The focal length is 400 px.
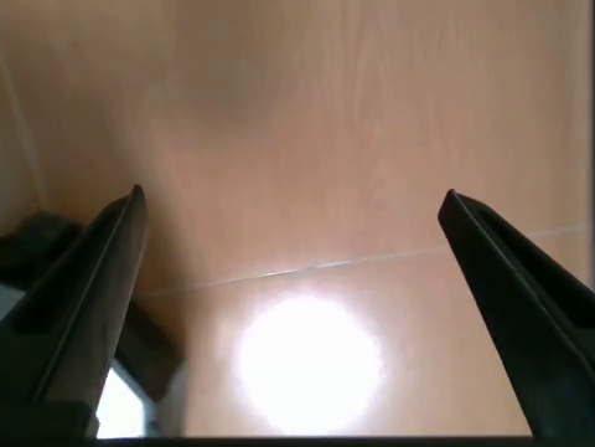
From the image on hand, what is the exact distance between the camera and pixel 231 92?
57.9cm

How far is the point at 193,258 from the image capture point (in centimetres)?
63.8

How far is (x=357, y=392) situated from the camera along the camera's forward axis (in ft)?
2.278

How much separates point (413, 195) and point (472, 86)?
171mm

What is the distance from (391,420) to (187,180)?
535 mm

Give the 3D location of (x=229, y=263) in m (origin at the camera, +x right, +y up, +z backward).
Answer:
(-0.110, -0.065, -0.641)

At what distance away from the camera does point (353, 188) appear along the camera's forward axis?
612 millimetres

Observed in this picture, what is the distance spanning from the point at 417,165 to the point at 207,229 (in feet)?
1.090

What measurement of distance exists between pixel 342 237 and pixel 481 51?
12.75 inches

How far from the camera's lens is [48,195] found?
0.616 m

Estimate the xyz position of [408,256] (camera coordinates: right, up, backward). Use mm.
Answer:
(171, -51, -637)

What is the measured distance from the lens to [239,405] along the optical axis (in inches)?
27.69

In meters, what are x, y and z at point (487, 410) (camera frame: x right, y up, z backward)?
(0.319, -0.315, -0.693)

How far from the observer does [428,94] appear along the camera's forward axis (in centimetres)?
58.1

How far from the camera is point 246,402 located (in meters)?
0.702

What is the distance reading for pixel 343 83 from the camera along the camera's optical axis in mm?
576

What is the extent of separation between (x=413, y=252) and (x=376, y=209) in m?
0.091

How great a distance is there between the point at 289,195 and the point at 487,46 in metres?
0.343
